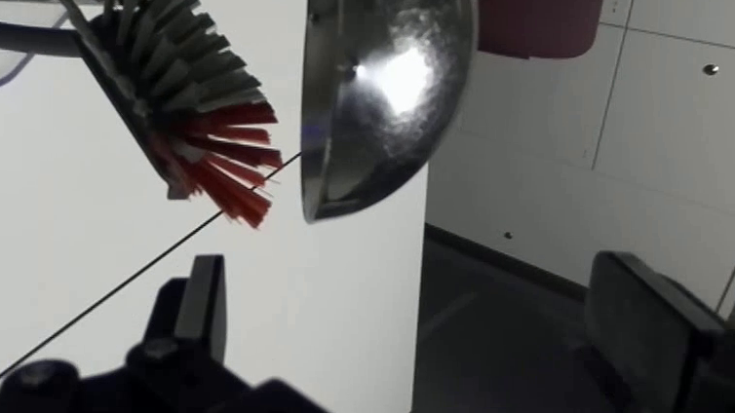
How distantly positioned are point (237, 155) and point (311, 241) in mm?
559

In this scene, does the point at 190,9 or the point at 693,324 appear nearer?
the point at 693,324

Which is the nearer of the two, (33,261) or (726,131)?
(33,261)

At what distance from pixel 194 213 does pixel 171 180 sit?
0.382 meters

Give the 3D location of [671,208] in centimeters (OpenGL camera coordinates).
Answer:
(71.8, -0.5, -171.7)

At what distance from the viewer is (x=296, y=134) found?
25.61 inches

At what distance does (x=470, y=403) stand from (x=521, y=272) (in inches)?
17.65

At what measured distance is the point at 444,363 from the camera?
2.236m

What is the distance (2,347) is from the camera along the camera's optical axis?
43.7 centimetres

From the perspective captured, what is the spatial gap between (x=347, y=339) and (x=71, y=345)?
1.588ft

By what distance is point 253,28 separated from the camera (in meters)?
0.542

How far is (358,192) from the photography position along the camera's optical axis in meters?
0.150

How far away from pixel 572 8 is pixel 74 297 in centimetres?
111.0

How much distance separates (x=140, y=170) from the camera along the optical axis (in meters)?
0.491

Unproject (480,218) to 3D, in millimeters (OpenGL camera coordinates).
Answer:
(332, -36, -2080)

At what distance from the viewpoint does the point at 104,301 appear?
506 millimetres

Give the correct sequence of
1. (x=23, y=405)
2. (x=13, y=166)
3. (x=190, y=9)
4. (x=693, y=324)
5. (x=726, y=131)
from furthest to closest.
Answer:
(x=726, y=131), (x=13, y=166), (x=190, y=9), (x=693, y=324), (x=23, y=405)

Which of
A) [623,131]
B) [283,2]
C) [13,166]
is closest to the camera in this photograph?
[13,166]

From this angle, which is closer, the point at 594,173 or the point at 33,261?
the point at 33,261

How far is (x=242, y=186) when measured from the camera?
0.201m

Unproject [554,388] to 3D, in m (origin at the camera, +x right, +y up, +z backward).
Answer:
(0.553, -0.549, -2.123)

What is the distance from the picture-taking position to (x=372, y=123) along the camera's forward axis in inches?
5.31

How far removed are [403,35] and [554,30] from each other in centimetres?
128.7
